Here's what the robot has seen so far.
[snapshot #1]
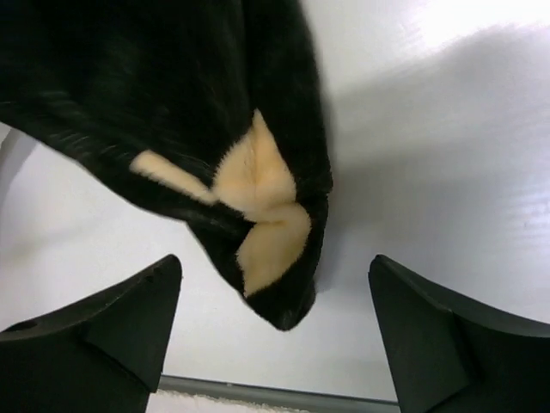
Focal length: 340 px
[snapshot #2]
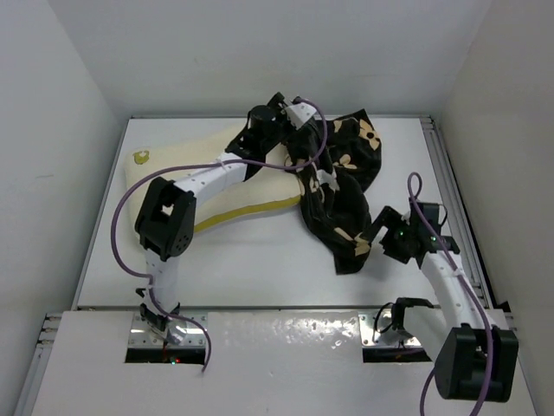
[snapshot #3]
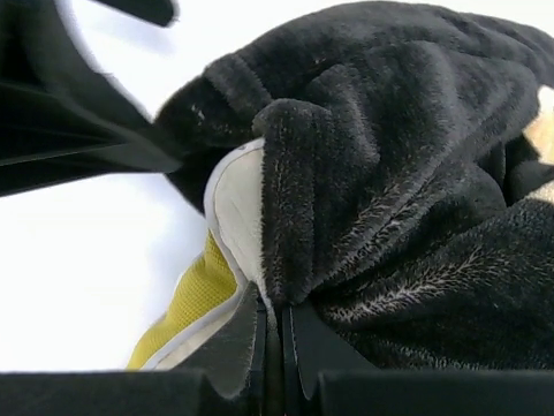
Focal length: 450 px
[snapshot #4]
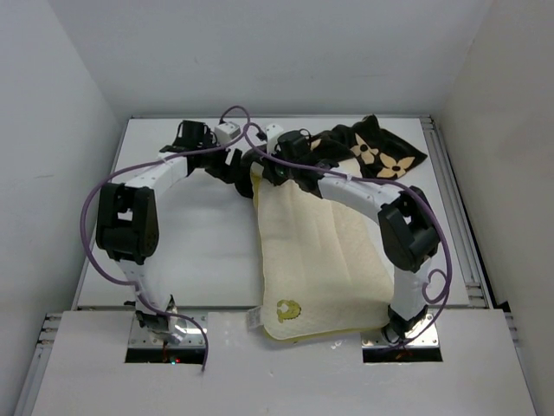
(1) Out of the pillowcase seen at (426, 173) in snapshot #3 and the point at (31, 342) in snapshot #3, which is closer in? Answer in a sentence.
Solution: Comparing the pillowcase seen at (426, 173) in snapshot #3 and the point at (31, 342) in snapshot #3, the smaller distance from the camera belongs to the pillowcase seen at (426, 173) in snapshot #3.
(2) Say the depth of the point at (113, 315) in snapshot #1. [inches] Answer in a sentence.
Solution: From the lens, the point at (113, 315) in snapshot #1 is about 3.4 inches away.
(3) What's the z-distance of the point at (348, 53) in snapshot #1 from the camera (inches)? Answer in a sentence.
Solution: The camera is separated from the point at (348, 53) in snapshot #1 by 6.5 inches.
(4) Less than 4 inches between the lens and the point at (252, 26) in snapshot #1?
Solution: No
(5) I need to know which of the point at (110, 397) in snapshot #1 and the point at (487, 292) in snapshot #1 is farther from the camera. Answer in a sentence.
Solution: Looking at the point at (110, 397) in snapshot #1 and the point at (487, 292) in snapshot #1, the one further back is the point at (487, 292) in snapshot #1.
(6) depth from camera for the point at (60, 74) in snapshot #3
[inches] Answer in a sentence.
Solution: The point at (60, 74) in snapshot #3 is at a depth of 4.7 inches.
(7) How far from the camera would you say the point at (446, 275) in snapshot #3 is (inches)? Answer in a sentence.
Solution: In camera coordinates, the point at (446, 275) in snapshot #3 has a depth of 5.4 inches.
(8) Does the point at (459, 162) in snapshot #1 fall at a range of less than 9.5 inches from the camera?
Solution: Yes
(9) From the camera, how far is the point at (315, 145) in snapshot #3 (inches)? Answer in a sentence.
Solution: The distance between the lens and the point at (315, 145) in snapshot #3 is 5.4 inches.
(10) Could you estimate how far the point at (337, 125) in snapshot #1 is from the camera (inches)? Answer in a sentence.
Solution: The camera sees the point at (337, 125) in snapshot #1 at a depth of 7.1 inches.
